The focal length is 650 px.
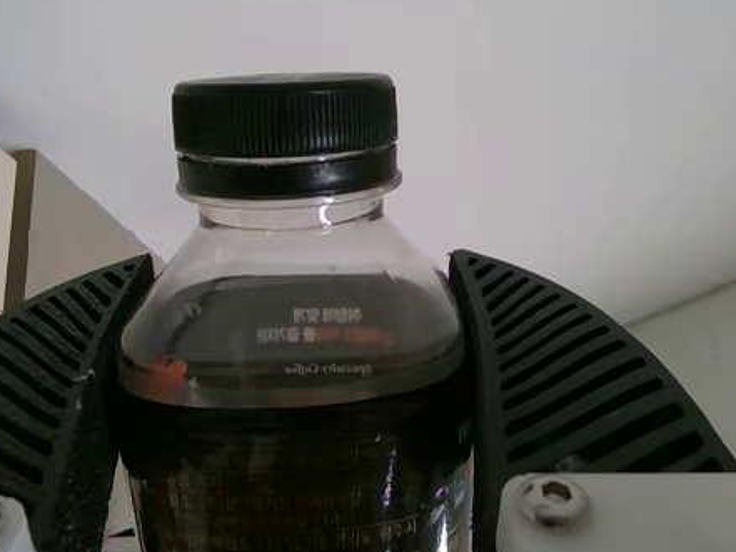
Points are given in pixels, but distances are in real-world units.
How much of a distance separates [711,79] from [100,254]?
33.86 inches

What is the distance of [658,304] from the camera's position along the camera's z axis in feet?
5.033

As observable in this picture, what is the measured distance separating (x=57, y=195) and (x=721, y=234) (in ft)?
3.674

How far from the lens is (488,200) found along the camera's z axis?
1.004 meters

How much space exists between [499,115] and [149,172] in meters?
0.459

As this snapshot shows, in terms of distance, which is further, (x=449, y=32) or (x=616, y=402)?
(x=449, y=32)

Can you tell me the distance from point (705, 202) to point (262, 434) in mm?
1156

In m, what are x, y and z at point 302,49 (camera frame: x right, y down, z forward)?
(-0.069, -0.240, 0.675)

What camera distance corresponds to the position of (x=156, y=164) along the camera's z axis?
0.830 meters

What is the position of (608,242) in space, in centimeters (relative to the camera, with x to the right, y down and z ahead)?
(43.2, -6.1, 117.9)

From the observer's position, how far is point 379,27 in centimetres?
65.8

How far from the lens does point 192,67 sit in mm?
679

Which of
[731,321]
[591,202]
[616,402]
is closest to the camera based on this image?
[616,402]

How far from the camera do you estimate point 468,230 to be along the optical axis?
1082 mm

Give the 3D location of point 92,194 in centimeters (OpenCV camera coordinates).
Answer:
(-38.0, -11.3, 88.1)

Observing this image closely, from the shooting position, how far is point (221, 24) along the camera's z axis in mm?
631

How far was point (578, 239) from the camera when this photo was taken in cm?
115.9

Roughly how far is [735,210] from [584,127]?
44.5 cm

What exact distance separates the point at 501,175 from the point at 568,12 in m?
0.303

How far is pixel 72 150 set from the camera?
0.787 m

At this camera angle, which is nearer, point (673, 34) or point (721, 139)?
point (673, 34)

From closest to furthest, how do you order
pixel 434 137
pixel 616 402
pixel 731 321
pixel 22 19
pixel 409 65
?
1. pixel 616 402
2. pixel 22 19
3. pixel 409 65
4. pixel 434 137
5. pixel 731 321

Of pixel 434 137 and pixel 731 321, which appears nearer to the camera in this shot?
pixel 434 137
